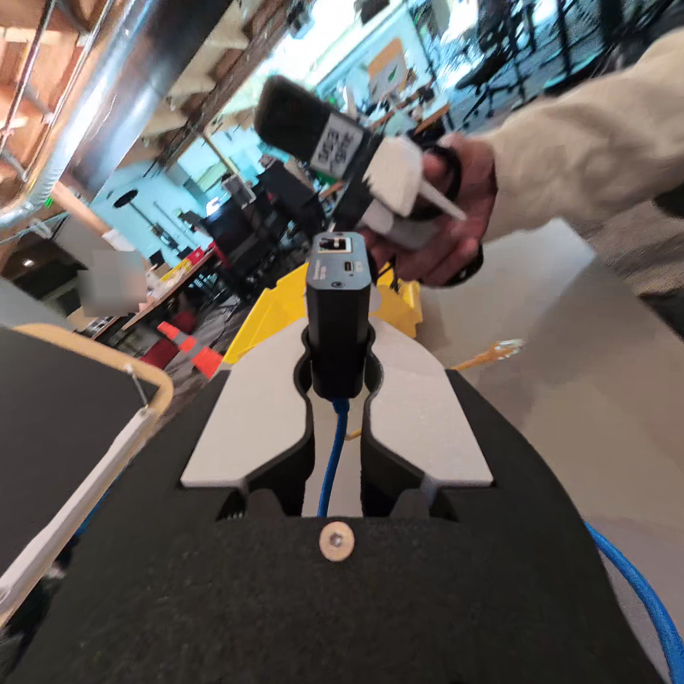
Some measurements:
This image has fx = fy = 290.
Q1. Of point (434, 408) and point (4, 393), which one is farther from the camera?
A) point (434, 408)
B) point (4, 393)
A1. B) point (4, 393)

Q2. Of point (425, 404) and point (201, 262), which one is farther from the camera?
A) point (425, 404)
B) point (201, 262)
A2. B) point (201, 262)

Q3. Of point (559, 18) and point (479, 346), which one is farther from the camera?
A) point (479, 346)
B) point (559, 18)
A3. B) point (559, 18)

Q4. For this image, determine the depth of point (42, 130).
A) 212 centimetres
B) 114 centimetres
C) 61 centimetres
D) 395 centimetres
A4. D) 395 centimetres

